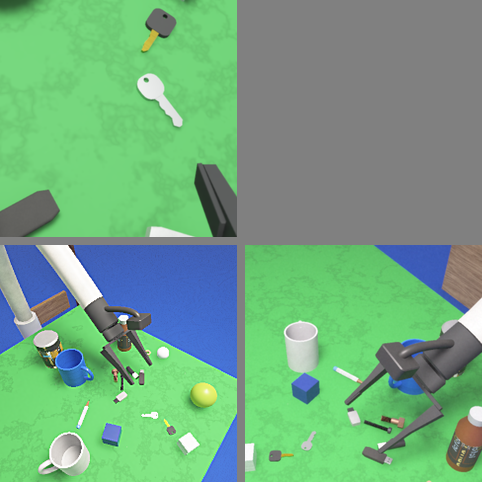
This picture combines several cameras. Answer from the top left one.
the surface at [81, 51] ↔ the key near [157, 95] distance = 2.4 in
the surface at [39, 61] / the surface at [219, 7] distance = 6.2 in
distance camera to the surface at [79, 126] = 8.6 in
